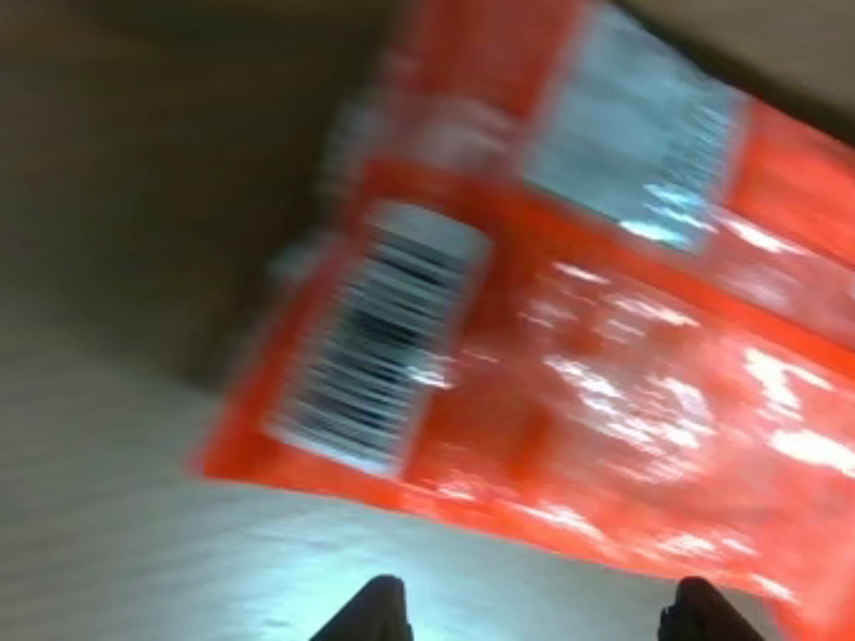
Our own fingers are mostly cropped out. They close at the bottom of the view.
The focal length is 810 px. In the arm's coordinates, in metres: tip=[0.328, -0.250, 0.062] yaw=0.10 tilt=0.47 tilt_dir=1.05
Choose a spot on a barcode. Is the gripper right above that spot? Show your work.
Barcode: at (355, 405)
Spot straight below the gripper: (453, 517)
Gap right in the picture ≈ -0.016 m
Gap up in the picture ≈ 0.020 m
Picture right, in the arm's axes = (cos(yaw), sin(yaw)) = (cos(0.10), sin(0.10)) = (0.995, 0.100)
Picture up, in the arm's axes = (-sin(yaw), cos(yaw)) = (-0.100, 0.995)
Move = gap right * picture right + gap up * picture up = -0.016 * (0.995, 0.100) + 0.020 * (-0.100, 0.995) = (-0.018, 0.018) m
New position = tip + move = (0.328, -0.250) + (-0.018, 0.018) = (0.310, -0.232) m
Distance to move = sqrt((-0.018)^2 + 0.018^2) = 0.025 m
Lined up (within 0.02 m)? 0.025 >= 0.02, so no
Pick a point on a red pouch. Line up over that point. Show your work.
Red pouch: at (669, 347)
Spot straight below the gripper: (453, 517)
Gap right in the picture ≈ 0.033 m
Gap up in the picture ≈ 0.029 m
Picture right, in the arm's axes = (cos(yaw), sin(yaw)) = (cos(0.10), sin(0.10)) = (0.995, 0.100)
Picture up, in the arm's axes = (-sin(yaw), cos(yaw)) = (-0.100, 0.995)
Move = gap right * picture right + gap up * picture up = 0.033 * (0.995, 0.100) + 0.029 * (-0.100, 0.995) = (0.030, 0.032) m
New position = tip + move = (0.328, -0.250) + (0.030, 0.032) = (0.358, -0.218) m
Distance to move = sqrt(0.030^2 + 0.032^2) = 0.044 m
Already lined up (within 0.02 m)? 0.044 >= 0.02, so no
